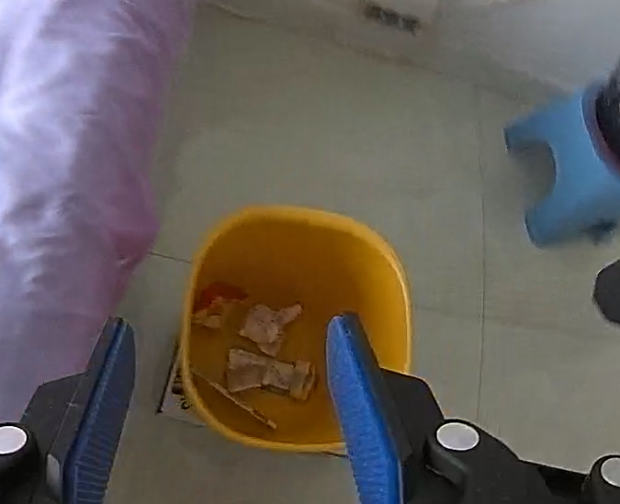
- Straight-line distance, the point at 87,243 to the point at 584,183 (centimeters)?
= 88.1
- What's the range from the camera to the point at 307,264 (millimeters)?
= 622
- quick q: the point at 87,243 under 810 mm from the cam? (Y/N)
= Y.
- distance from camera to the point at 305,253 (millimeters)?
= 597
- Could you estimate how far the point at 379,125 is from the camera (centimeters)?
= 107.4
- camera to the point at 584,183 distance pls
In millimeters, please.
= 949
